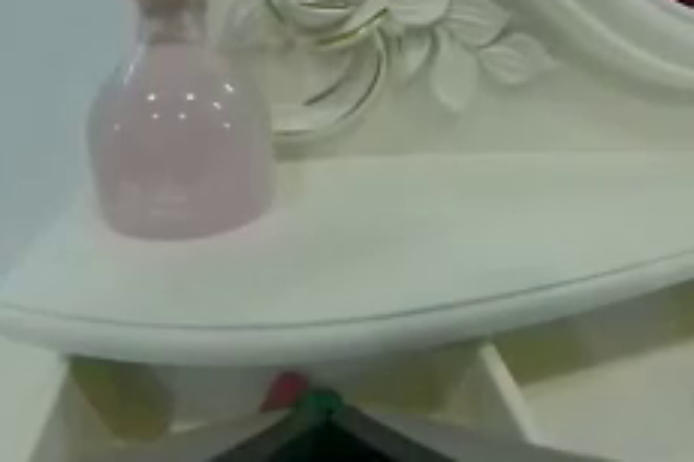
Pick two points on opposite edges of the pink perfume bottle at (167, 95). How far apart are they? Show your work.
True size ~ 6.1 cm
Endpoints: (98, 95), (257, 95)
Size in the image = 257 - 98 = 159 px
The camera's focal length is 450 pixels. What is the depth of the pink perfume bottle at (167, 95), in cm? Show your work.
Distance = focal length * true size / size in the image = 450 * 6.1 / 159 = 17.3 cm
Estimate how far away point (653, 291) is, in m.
0.15
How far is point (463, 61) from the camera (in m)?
0.23
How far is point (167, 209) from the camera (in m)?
0.16
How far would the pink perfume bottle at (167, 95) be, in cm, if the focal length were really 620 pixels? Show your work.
Distance = focal length * true size / size in the image = 620 * 6.1 / 159 = 23.8 cm
